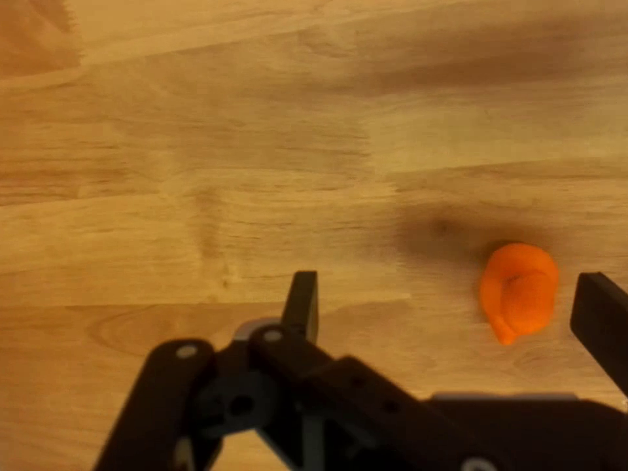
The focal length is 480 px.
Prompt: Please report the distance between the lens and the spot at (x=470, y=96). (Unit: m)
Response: 0.225 meters

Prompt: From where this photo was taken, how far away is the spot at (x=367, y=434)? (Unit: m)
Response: 0.079 meters

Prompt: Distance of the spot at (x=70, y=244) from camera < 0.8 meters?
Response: yes

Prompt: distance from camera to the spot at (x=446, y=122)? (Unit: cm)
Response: 23.2 centimeters

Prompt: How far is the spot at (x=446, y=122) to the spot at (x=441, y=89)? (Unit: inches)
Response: 0.6 inches

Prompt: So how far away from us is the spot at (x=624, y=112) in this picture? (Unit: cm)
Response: 20.7 centimeters

